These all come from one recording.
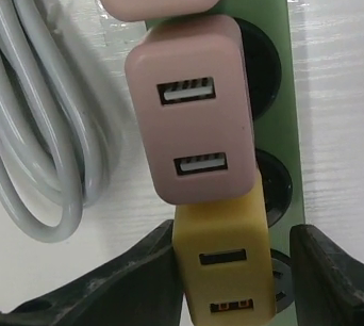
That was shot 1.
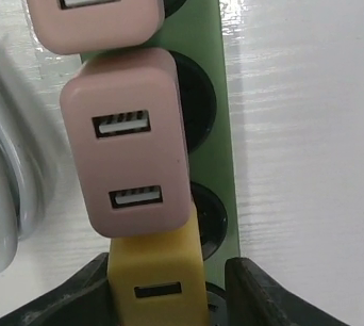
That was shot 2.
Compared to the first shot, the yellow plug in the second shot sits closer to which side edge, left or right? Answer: left
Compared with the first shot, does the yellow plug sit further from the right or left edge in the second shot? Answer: right
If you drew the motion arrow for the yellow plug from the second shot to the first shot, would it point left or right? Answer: right
